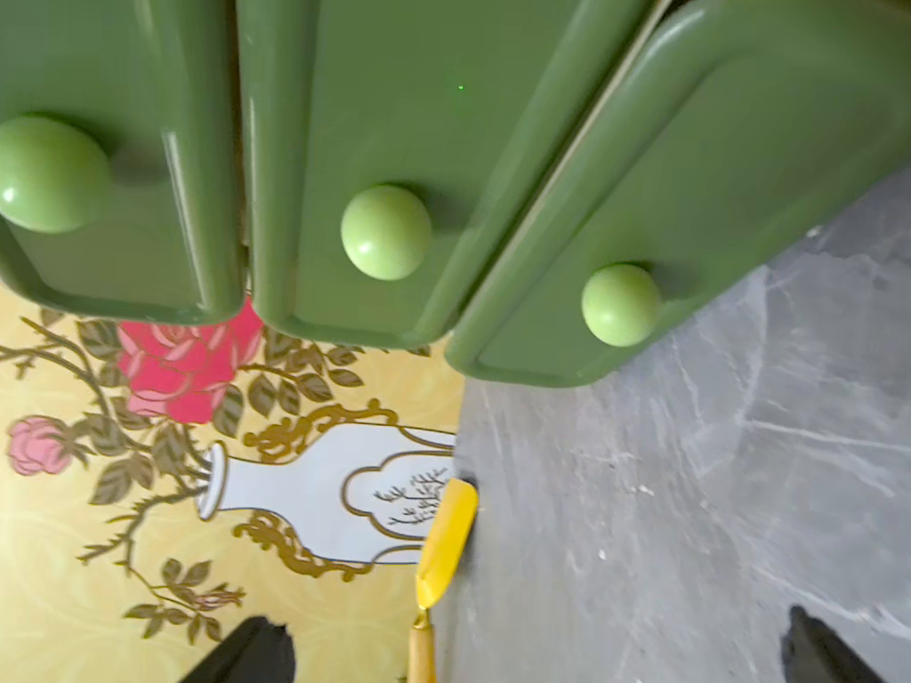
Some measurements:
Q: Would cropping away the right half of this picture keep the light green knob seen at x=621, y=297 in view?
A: no
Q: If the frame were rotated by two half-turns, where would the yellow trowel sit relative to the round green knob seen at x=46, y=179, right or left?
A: right
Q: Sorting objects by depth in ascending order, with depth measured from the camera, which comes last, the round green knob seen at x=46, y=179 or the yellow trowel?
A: the yellow trowel
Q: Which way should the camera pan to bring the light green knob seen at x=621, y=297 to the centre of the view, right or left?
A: right
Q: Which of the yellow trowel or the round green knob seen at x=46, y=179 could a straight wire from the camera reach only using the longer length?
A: the yellow trowel
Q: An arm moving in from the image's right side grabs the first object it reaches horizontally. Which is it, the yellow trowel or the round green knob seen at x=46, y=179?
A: the yellow trowel
